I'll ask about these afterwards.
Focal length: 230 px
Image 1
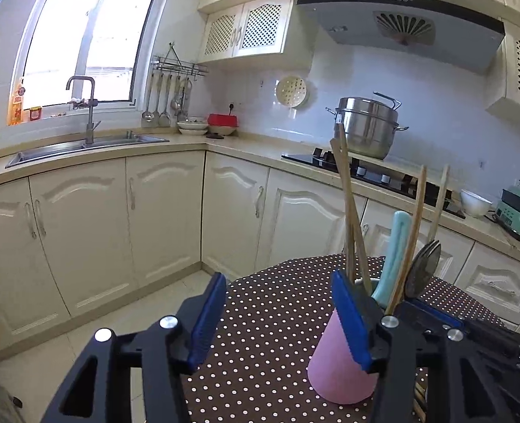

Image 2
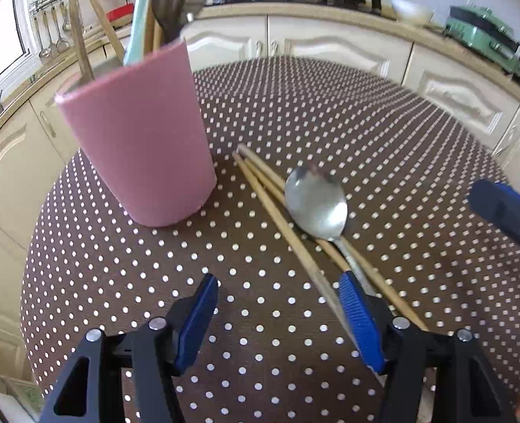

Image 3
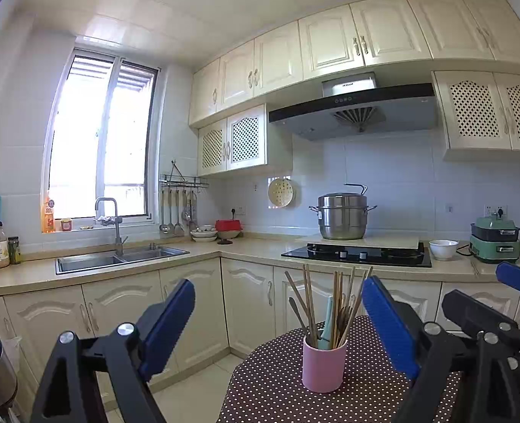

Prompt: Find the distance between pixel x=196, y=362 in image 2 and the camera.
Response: about 4.4in

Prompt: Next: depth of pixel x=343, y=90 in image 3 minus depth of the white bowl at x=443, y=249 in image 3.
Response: about 11.3in

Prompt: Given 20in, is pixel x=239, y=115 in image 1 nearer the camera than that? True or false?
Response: false

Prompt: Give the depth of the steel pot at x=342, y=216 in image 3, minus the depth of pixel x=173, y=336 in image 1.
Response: 41.2in

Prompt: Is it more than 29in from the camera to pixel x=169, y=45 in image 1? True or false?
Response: true

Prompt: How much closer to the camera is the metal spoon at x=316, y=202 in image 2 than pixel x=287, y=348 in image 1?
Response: 2.9in

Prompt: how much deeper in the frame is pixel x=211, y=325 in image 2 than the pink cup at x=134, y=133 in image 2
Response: about 0.9in

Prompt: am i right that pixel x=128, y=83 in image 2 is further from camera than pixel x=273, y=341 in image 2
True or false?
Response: false

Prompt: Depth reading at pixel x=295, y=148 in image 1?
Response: about 49.2in

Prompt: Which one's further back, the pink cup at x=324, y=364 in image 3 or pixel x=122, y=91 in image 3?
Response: pixel x=122, y=91 in image 3

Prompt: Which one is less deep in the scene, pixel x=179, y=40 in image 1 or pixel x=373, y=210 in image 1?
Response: pixel x=373, y=210 in image 1

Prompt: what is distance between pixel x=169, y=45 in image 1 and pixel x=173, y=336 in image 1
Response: about 65.3in

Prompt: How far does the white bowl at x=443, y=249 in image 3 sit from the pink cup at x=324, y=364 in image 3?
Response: about 34.1in

